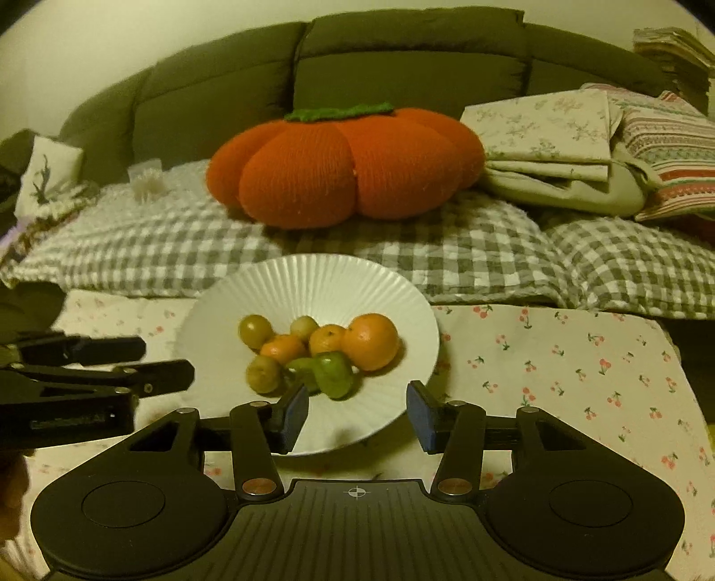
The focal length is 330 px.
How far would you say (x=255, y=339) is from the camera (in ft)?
0.851

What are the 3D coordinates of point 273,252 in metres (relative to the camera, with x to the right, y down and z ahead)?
(-0.090, -0.060, 0.342)

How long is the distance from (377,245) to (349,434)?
206 mm

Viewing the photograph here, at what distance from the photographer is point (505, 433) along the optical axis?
0.081m

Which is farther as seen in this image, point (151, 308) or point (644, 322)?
point (151, 308)

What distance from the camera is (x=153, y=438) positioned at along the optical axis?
69 millimetres

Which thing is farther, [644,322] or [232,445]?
[644,322]

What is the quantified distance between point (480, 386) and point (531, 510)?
0.207 meters

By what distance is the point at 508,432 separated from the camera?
8.1cm

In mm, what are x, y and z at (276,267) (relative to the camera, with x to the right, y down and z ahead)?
(-80, -40, 318)

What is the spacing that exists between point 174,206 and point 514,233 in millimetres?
469

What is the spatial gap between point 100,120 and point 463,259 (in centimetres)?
126.2

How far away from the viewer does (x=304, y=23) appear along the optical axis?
0.691 m

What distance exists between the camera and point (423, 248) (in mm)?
328

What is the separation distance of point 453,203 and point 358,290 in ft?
0.618

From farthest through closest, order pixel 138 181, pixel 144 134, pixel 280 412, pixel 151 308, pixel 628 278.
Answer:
pixel 144 134 > pixel 138 181 > pixel 151 308 > pixel 628 278 > pixel 280 412

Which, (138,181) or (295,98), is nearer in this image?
(138,181)

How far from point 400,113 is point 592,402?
1.233 ft

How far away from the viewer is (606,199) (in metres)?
0.346

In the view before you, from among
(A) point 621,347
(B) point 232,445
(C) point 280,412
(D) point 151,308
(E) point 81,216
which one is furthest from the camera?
(E) point 81,216

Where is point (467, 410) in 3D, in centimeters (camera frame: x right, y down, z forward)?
(3.2, 3.0, 9.1)

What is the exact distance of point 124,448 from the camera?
5.9cm

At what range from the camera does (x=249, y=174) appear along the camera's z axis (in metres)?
0.305
